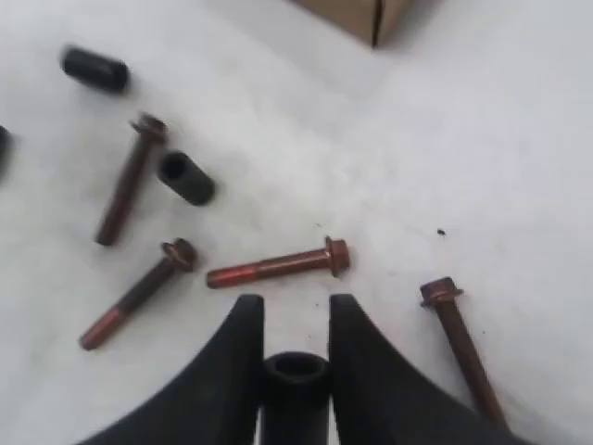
depth at the black sleeve at 295,380: 0.103 m
depth at the spot at pixel 471,361: 0.202 m
depth at the spot at pixel 473,185: 0.226 m
depth at the spot at pixel 381,260: 0.225 m
depth at the spot at pixel 302,235: 0.233 m
depth at the spot at pixel 209,233: 0.241 m
estimated depth of the spot at pixel 235,363: 0.083 m
the spot at pixel 32,101 camera distance: 0.274 m
